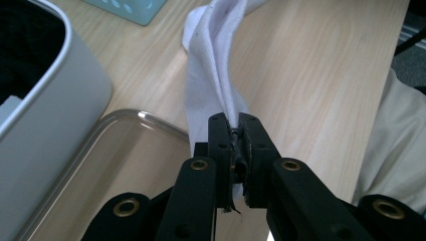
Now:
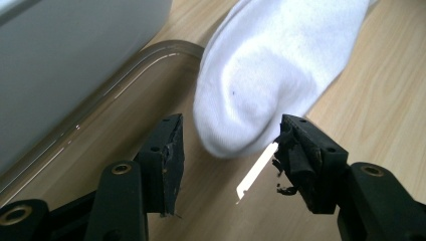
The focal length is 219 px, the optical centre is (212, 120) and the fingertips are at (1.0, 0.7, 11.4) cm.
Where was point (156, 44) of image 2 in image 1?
[107, 115]
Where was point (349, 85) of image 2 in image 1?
[268, 102]
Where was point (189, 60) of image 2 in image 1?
[131, 121]
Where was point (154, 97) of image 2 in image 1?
[109, 156]
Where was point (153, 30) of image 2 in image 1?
[100, 108]
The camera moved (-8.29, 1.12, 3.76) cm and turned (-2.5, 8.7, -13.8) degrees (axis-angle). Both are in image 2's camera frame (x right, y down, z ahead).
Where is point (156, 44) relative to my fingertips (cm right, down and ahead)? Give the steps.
Same point in image 1: (107, 115)
Lens distortion: small
Without the rotation = (107, 115) rotated by (2.5, -8.7, 13.8) degrees = (68, 73)
Disparity in x = 68 - 156 = -88 px
Pixels from centre = 68 - 212 = -144 px
Depth = (focal length * move right - pixels from centre * move ahead) / disparity = (219 * (-8.29) - (-144) * 3.76) / (-88) = (-1815.51 - (-541.44)) / (-88) = -1274.07 / (-88) = 14.5 cm
Right of the camera = (x - centre x) * depth / focal length = (156 - 212) * 14.5 / 219 = -3.7 cm
Down from the camera = (y - centre y) * depth / focal length = (44 - 120) * 14.5 / 219 = -5.0 cm
Offset = (right, down, depth) - fingertips = (-3.7, -5.0, 14.5) - (1.0, 0.7, 11.4) = (-4.7, -5.7, 3.1) cm
If I closed now, would that point be between the fingertips? no
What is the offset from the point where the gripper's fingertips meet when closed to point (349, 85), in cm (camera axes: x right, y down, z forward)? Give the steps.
Same point in image 1: (268, 102)
Lens distortion: small
Without the rotation = (268, 102) rotated by (2.5, -8.7, 13.8) degrees = (238, 103)
Disparity in x = 238 - 349 = -111 px
Pixels from centre = 238 - 212 = 26 px
Depth = (focal length * move right - pixels from centre * move ahead) / disparity = (219 * (-8.29) - 26 * 3.76) / (-111) = (-1815.51 - 97.76) / (-111) = -1913.27 / (-111) = 17.2 cm
Right of the camera = (x - centre x) * depth / focal length = (349 - 212) * 17.2 / 219 = 10.8 cm
Down from the camera = (y - centre y) * depth / focal length = (85 - 120) * 17.2 / 219 = -2.7 cm
Offset = (right, down, depth) - fingertips = (10.8, -2.7, 17.2) - (1.0, 0.7, 11.4) = (9.8, -3.4, 5.8) cm
If I closed now, would that point be between the fingertips? no
